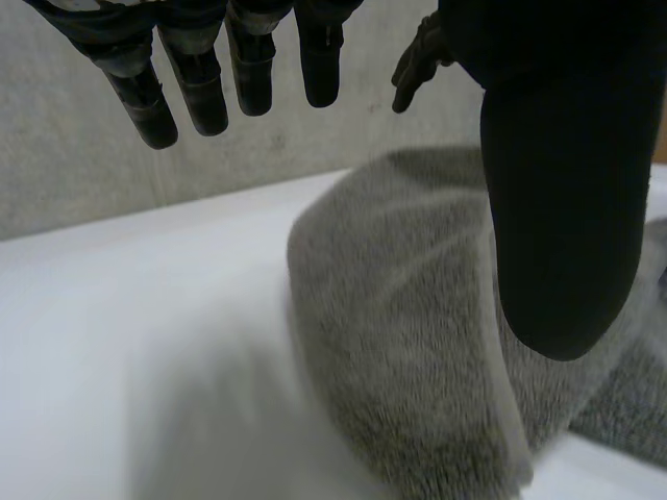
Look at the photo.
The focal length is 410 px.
greater camera distance (the spot at (139, 171), the spot at (32, 264)):
the spot at (139, 171)
estimated depth of the spot at (396, 132):
836mm
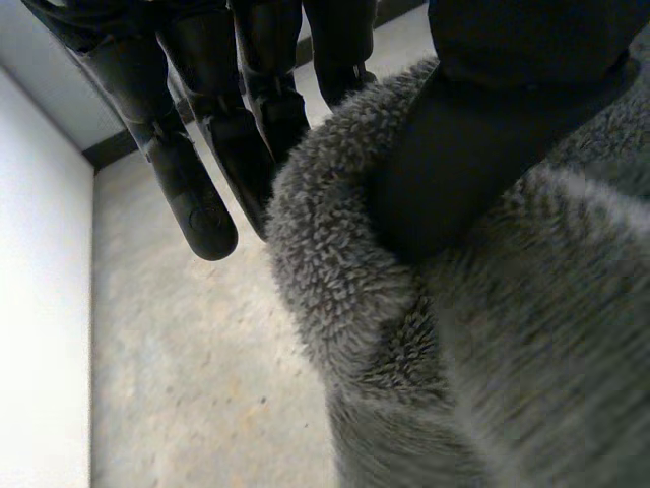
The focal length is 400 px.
greater camera distance (the spot at (92, 462), the spot at (173, 250)):
the spot at (173, 250)
estimated depth of the spot at (286, 446):
579mm
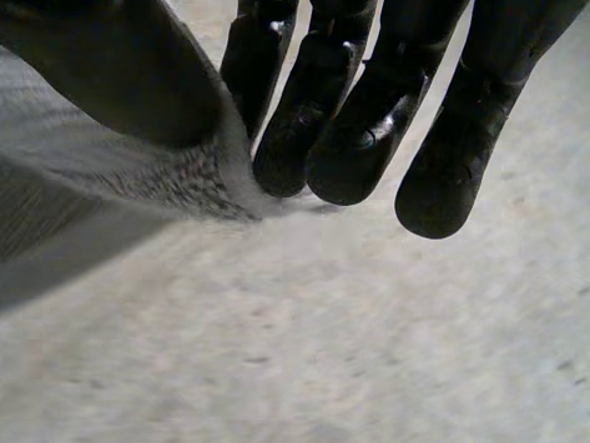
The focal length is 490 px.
greater camera distance (the spot at (574, 196), the spot at (420, 421)):
the spot at (574, 196)
estimated depth of the spot at (275, 406):
539mm
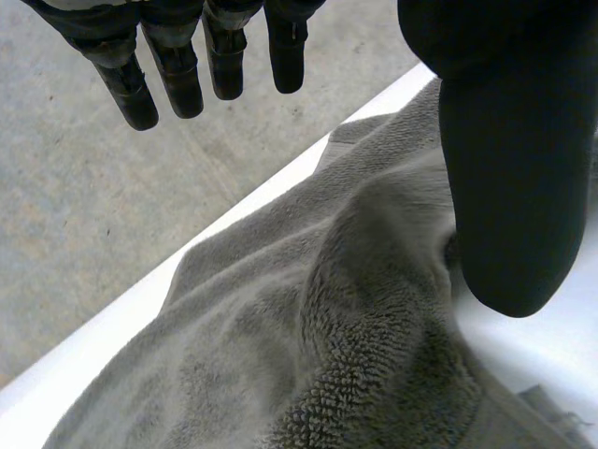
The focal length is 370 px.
greater camera distance (the spot at (291, 127), the spot at (107, 149)):
the spot at (291, 127)
estimated depth of the spot at (221, 148):
695mm
